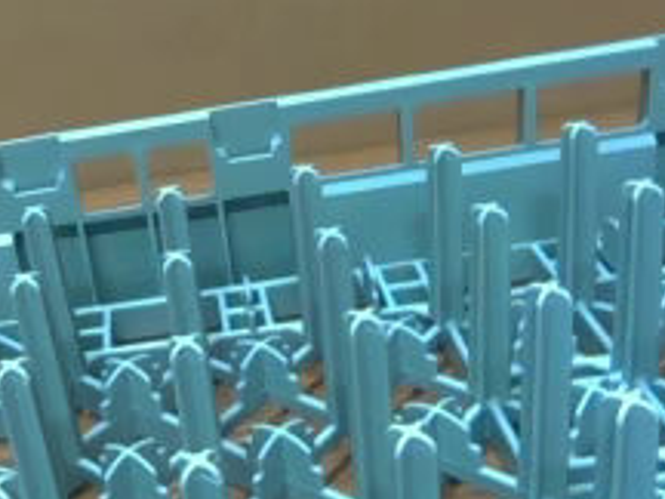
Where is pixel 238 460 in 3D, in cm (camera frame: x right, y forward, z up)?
(-3.4, 35.6, -7.4)

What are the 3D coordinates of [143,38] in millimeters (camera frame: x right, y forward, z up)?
(-113, 587, 127)

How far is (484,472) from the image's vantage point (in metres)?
0.367

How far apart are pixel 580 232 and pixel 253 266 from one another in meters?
0.138

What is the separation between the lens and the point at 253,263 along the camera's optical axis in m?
0.461

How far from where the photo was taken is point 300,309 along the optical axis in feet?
1.520

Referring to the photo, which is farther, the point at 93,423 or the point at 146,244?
the point at 146,244

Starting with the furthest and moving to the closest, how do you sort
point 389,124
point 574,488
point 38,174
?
point 389,124 → point 38,174 → point 574,488

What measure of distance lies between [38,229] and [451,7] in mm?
309

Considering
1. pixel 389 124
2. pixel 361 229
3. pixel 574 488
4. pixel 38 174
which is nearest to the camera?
pixel 574 488

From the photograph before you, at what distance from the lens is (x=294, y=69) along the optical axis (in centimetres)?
61.6

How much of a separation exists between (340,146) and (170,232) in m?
0.258

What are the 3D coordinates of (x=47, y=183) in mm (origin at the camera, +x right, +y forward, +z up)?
(-125, 426, 29)

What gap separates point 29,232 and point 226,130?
97mm

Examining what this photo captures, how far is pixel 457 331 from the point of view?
441 mm

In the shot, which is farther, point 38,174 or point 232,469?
point 38,174

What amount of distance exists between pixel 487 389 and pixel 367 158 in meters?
0.259

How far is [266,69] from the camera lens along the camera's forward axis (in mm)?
613

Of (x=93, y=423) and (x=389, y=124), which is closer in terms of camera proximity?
(x=93, y=423)

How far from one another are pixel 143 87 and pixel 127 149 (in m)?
0.187

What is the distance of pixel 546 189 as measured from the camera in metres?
0.467

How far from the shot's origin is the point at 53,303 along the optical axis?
1.381ft

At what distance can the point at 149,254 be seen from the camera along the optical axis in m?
0.450
